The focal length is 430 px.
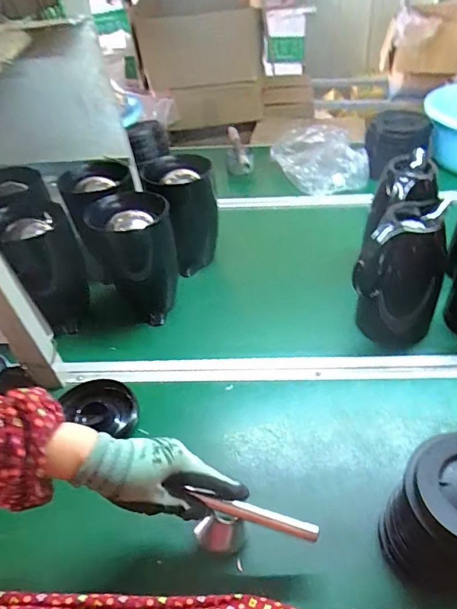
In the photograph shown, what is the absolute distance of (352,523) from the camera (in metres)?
0.463

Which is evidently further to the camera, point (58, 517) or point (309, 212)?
point (309, 212)

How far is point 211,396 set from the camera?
2.142 ft

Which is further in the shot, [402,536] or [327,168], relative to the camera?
[327,168]

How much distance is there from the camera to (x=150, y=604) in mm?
367

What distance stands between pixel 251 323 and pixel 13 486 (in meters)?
0.603

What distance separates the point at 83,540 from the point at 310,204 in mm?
845

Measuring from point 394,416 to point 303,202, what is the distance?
2.088ft

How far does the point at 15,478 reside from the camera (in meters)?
0.368

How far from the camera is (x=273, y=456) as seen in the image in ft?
1.838

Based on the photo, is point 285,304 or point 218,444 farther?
point 285,304

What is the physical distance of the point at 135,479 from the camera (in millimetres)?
399

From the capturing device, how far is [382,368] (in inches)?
25.56

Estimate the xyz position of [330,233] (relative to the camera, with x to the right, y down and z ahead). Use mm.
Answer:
(239, -157, 1006)

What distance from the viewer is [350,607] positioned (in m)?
0.407

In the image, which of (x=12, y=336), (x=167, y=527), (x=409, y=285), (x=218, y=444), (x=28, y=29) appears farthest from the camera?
(x=28, y=29)

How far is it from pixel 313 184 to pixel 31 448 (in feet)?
3.128

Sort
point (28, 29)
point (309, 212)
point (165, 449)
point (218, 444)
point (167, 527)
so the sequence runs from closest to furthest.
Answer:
point (165, 449) < point (167, 527) < point (218, 444) < point (28, 29) < point (309, 212)

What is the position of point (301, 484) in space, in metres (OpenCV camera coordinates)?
(0.095, 0.235, 0.522)

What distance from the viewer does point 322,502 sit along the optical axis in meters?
0.495

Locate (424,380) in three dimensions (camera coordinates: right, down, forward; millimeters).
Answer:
(303, 117, 623)

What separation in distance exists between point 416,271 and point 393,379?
0.634ft

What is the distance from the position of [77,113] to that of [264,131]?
1.062 metres
